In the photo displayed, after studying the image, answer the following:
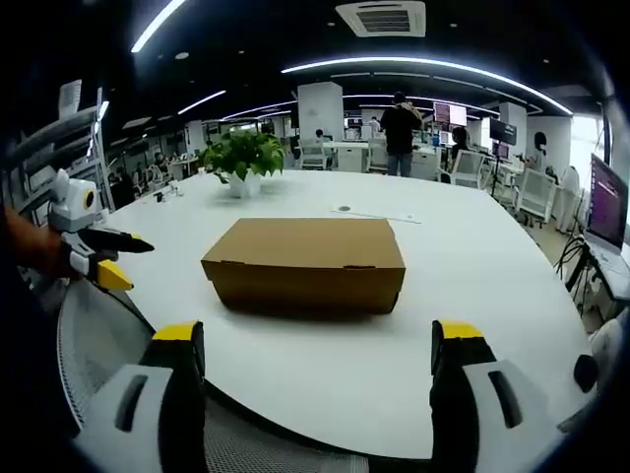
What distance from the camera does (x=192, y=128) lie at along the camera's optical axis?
5.23 metres

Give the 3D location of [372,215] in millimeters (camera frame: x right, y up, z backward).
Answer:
(174, 55, -617)

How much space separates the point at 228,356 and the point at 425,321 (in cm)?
29.1

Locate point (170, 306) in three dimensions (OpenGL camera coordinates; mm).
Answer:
(-277, -141, -308)

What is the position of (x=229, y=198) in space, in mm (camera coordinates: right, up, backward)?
(-394, 159, -889)

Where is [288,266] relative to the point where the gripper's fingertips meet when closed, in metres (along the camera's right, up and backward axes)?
(-0.046, 0.012, -0.139)

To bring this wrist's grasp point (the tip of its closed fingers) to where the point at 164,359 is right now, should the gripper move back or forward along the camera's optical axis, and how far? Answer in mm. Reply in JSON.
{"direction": "back", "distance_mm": 66}

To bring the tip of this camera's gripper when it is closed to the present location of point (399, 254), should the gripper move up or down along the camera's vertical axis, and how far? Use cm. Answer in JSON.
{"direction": "up", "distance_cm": 2.6}

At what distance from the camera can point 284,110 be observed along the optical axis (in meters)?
5.39

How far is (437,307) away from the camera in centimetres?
28.1

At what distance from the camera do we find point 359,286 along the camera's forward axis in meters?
0.27

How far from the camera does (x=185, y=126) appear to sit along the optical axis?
5.14m

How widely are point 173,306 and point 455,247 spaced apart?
24.96 inches

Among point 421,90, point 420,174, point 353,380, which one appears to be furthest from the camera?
point 421,90

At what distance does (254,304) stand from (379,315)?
0.20 m

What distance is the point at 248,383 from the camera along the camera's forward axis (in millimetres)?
197

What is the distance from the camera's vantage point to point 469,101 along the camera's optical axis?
12.785ft

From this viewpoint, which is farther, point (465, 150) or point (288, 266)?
point (465, 150)

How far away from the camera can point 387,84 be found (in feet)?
14.71

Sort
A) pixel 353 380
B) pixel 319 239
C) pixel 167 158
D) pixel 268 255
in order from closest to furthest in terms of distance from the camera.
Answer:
pixel 353 380 < pixel 268 255 < pixel 319 239 < pixel 167 158

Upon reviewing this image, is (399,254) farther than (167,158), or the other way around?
(167,158)

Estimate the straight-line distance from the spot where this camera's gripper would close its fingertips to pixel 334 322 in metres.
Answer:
0.18

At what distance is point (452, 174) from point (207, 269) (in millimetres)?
2666

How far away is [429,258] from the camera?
1.320ft

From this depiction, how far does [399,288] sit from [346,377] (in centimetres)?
13.8

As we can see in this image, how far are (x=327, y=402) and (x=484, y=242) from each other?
0.54m
